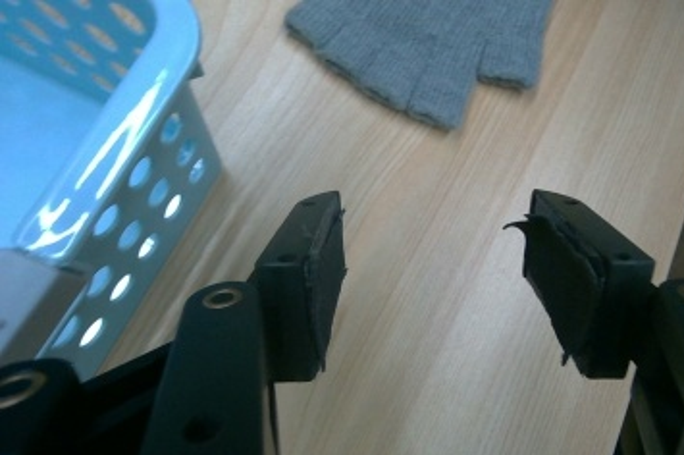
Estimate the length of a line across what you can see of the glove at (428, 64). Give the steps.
Real size ≈ 10.0 cm
Endpoints: (328, 64), (538, 64)
Size in the image = 538 - 328 = 210 px
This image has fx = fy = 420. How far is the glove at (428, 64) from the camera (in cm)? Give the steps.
Distance from the camera = focal length · real size / size in the image = 420 · 10.0 / 210 = 20.0 cm
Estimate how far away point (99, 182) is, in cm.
8.1
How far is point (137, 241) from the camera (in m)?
0.127
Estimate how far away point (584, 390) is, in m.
0.171
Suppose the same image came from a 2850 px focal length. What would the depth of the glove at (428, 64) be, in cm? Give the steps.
Distance from the camera = focal length · real size / size in the image = 2850 · 10.0 / 210 = 135.7 cm
